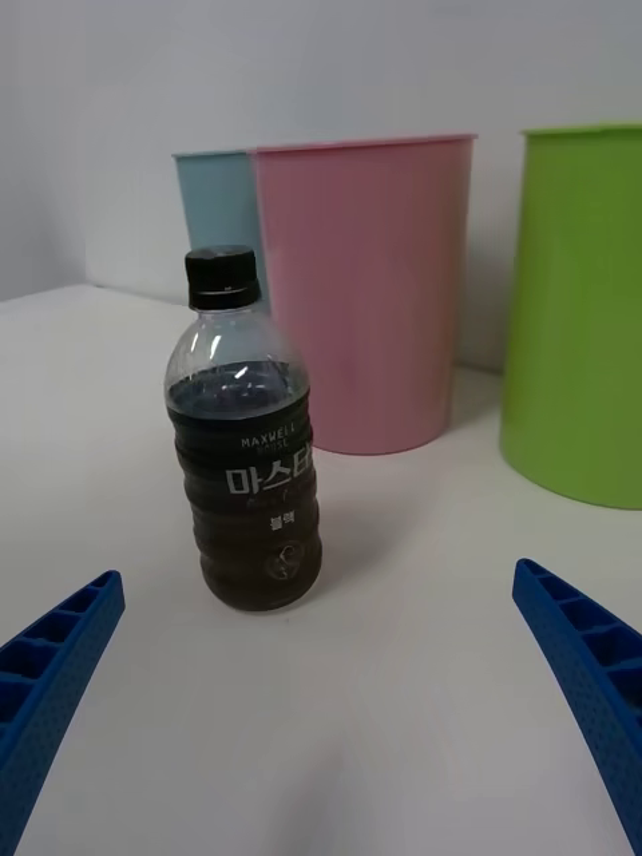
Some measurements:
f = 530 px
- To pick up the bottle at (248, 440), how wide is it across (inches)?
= 2.5
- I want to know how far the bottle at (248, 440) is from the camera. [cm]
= 23.0
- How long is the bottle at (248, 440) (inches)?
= 7.2
